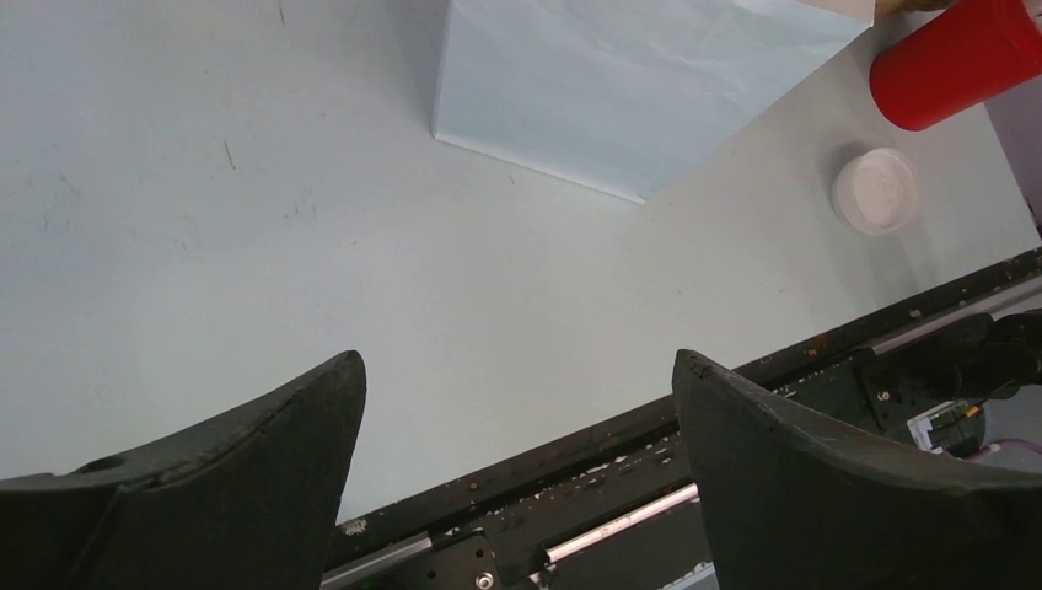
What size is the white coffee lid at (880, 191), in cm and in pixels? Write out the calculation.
Actual size ≈ 9.7 cm
Opposite edges: (839, 214), (914, 173)
Size in the image = √((914 − 839)² + (214 − 173)²) = 85 px
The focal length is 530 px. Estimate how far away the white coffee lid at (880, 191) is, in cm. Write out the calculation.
Depth = focal length × actual size ÷ size in the image = 530 × 9.7 ÷ 85 = 60.5 cm
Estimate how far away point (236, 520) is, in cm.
8.2
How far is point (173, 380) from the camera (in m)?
0.402
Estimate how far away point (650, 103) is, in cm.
35.7
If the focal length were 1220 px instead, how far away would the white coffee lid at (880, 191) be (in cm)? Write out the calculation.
Depth = focal length × actual size ÷ size in the image = 1220 × 9.7 ÷ 85 = 139.2 cm
